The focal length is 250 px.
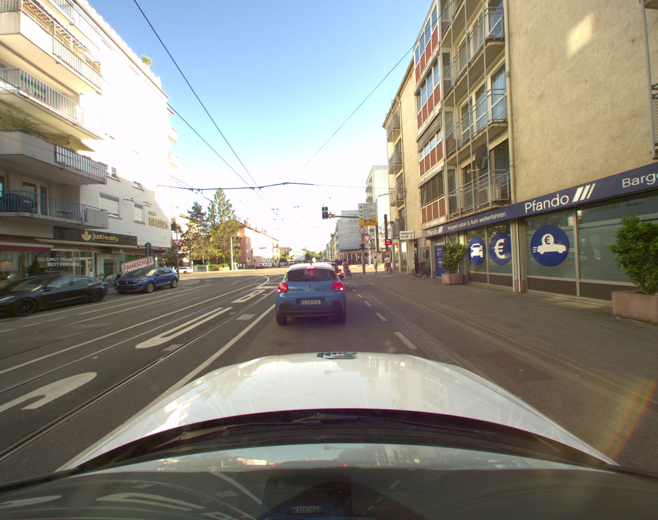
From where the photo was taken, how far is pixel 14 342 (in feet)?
17.5

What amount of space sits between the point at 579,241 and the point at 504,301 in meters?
2.34

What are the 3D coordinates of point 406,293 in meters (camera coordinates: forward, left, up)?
(9.72, -2.88, -1.37)

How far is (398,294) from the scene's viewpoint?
34.3 ft

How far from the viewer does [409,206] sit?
60.3 ft

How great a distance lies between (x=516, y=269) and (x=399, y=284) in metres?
5.52

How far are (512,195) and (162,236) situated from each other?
26.4 meters

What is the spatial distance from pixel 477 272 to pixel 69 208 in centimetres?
2325

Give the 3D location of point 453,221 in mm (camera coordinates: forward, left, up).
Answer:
(11350, -5514, 1671)

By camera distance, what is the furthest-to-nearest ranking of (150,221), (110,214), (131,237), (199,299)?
(150,221) > (131,237) > (110,214) > (199,299)

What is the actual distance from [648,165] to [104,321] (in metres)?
13.1

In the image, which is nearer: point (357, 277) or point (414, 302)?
point (414, 302)

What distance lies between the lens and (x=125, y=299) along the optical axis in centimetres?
1288

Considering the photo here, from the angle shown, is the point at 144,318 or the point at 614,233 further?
the point at 144,318

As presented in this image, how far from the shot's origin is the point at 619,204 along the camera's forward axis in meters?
6.80

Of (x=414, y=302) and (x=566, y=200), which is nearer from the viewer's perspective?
(x=566, y=200)

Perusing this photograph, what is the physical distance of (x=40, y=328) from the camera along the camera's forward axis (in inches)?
259

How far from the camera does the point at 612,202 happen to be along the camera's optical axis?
21.0ft

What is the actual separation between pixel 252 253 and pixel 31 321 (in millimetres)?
56748

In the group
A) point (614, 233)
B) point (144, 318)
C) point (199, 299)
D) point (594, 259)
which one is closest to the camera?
point (614, 233)

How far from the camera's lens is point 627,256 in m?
4.52

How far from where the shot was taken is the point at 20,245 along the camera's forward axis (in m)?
11.4

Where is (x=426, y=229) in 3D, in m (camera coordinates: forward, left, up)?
(14.35, -5.39, 1.65)
